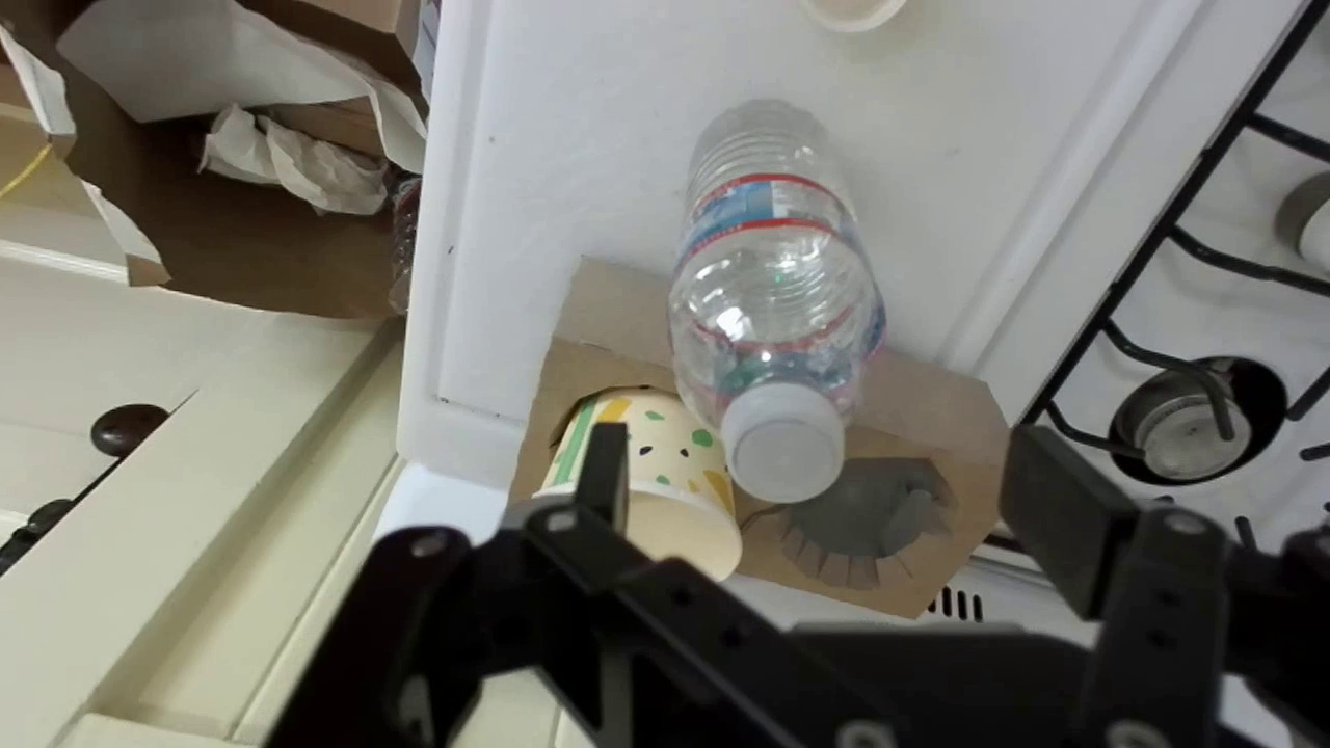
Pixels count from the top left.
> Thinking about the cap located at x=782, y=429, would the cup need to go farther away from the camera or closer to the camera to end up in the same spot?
Closer
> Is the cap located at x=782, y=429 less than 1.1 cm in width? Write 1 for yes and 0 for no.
0
